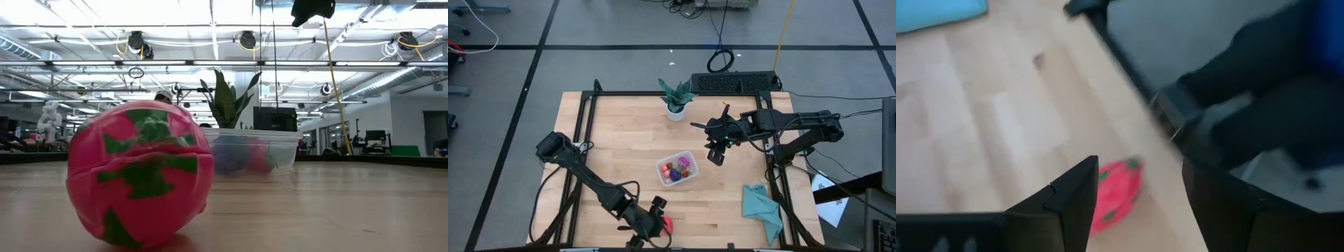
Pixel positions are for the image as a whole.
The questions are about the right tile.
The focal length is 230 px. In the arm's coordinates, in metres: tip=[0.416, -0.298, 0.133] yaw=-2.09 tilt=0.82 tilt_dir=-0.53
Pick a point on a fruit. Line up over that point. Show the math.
Fruit: at (1116, 192)
Spot straight below the gripper: (1133, 199)
Error right in the image ≈ -0.013 m
Error up in the image ≈ 0.004 m
Image right, in the arm's axes = (cos(yaw), sin(yaw)) = (cos(-2.09), sin(-2.09)) = (-0.496, -0.868)
Image up, in the arm's axes = (-sin(yaw), cos(yaw)) = (0.868, -0.496)
Move = error right · image right + error up · image up = -0.013 · (-0.496, -0.868) + 0.004 · (0.868, -0.496) = (0.010, 0.009) m
Goal = tip + move = (0.416, -0.298) + (0.010, 0.009) = (0.426, -0.289) m
Length of the move = √(0.010² + 0.009²) = 0.013 m
Lined up already (within 0.02 m)? 0.013 < 0.02, so yes
